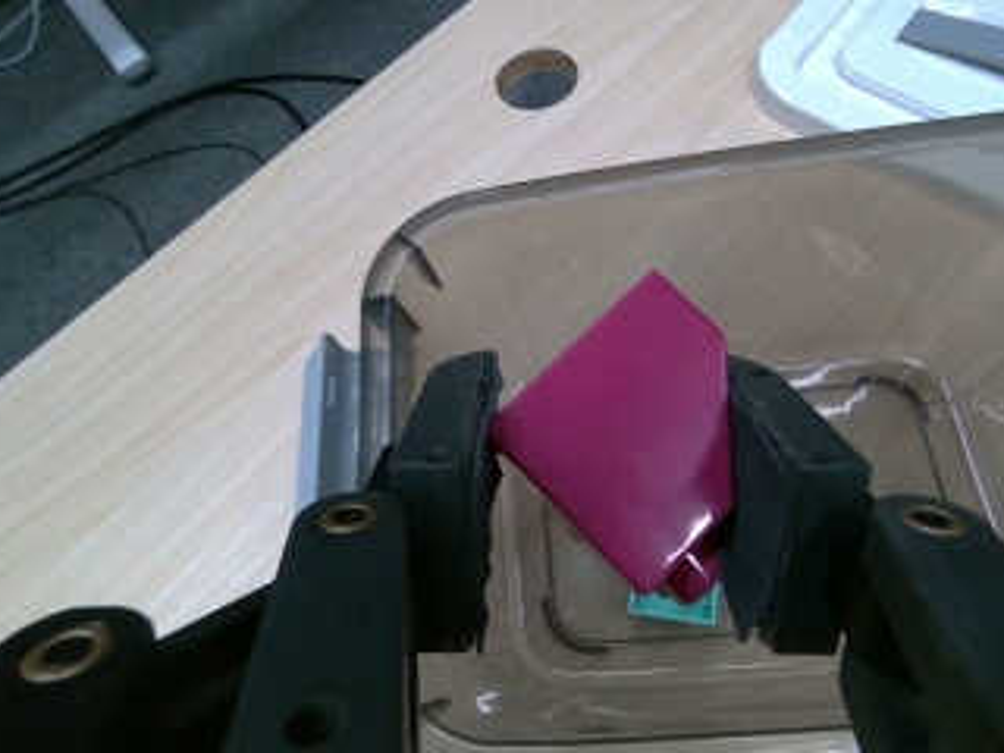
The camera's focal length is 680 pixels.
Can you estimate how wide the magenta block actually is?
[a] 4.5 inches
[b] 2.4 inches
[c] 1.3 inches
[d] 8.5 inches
[c] 1.3 inches
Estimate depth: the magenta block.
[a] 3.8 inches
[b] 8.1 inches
[a] 3.8 inches
